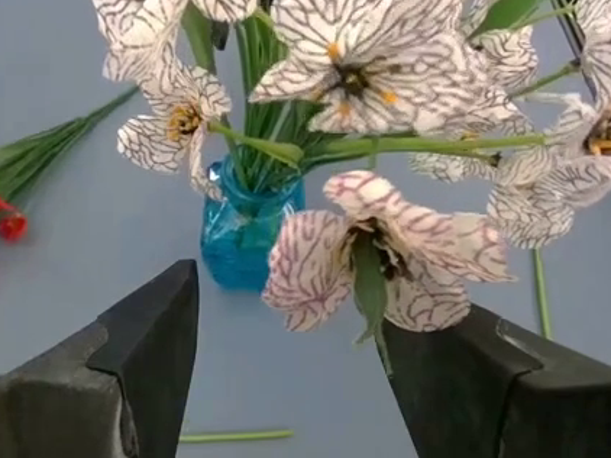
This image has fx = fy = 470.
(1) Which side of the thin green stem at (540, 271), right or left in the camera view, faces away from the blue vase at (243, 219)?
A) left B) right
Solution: B
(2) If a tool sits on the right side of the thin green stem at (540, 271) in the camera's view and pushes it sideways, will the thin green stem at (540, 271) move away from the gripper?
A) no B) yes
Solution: A
